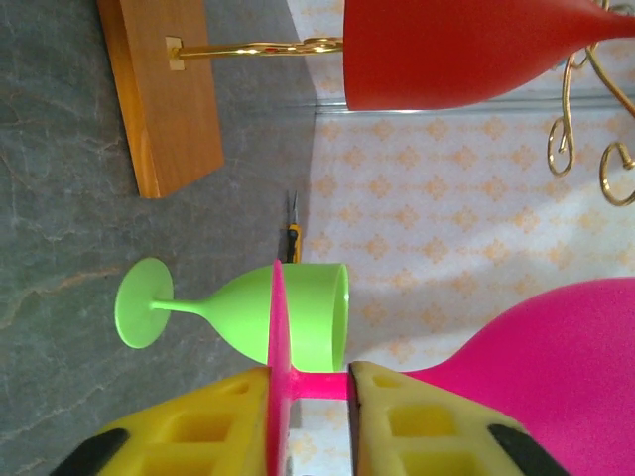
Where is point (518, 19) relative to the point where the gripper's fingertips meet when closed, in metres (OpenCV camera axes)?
(0.086, -0.128, 0.070)

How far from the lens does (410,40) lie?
0.166 meters

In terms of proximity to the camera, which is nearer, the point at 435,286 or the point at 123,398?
the point at 123,398

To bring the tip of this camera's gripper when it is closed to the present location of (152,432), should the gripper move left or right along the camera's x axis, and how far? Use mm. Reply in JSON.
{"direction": "left", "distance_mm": 27}

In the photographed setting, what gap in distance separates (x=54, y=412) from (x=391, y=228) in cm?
72.4

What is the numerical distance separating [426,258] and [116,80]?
0.700m

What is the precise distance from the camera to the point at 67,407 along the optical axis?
9.97 inches

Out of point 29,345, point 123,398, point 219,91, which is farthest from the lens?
point 219,91

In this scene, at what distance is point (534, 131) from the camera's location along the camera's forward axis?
0.852m

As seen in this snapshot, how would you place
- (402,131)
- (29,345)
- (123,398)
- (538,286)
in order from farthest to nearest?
1. (402,131)
2. (538,286)
3. (123,398)
4. (29,345)

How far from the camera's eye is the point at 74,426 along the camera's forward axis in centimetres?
26.0

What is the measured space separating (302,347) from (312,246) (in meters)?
0.638

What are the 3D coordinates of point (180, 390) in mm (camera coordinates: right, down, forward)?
(-132, 151, 388)

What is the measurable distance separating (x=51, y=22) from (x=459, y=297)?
780 mm

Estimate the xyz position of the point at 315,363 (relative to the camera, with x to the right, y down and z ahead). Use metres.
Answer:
(0.002, 0.084, 0.263)

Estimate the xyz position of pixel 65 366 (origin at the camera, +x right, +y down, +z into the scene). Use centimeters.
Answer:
(-16.0, 8.3, 25.0)

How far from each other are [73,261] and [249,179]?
31.0 cm

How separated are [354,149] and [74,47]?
73.4 cm

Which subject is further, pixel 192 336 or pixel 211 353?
pixel 211 353

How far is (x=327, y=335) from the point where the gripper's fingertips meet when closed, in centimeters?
16.2

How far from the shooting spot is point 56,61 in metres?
0.232

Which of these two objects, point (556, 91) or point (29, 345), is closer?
point (29, 345)

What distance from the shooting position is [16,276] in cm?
21.5

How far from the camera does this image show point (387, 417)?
0.216 ft

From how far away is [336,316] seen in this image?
325mm

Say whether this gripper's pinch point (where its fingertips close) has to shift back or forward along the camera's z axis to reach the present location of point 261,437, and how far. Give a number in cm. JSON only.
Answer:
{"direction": "back", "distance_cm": 2.6}

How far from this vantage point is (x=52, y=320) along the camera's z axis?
23.8 centimetres
